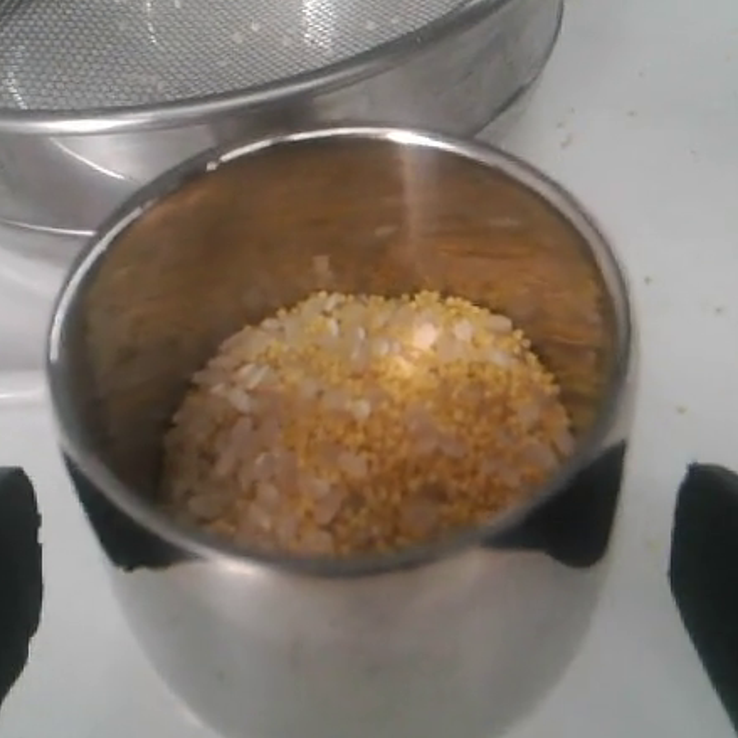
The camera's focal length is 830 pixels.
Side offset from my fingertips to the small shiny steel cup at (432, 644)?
0.007 meters to the right or so.
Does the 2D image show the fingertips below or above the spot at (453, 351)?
In the 2D image, the fingertips are below the spot at (453, 351).
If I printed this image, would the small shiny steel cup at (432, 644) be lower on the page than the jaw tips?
Yes.
